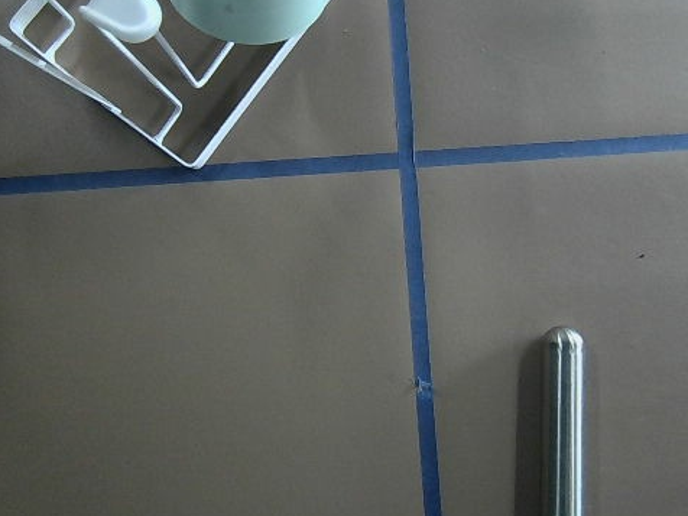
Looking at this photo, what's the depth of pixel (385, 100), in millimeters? approximately 390 mm
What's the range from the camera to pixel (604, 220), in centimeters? approximately 38.9 cm
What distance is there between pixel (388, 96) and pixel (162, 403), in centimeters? approximately 21.9 cm
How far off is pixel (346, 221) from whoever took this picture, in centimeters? approximately 39.1 cm
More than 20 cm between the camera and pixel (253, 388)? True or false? true
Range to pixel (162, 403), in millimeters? approximately 394 mm
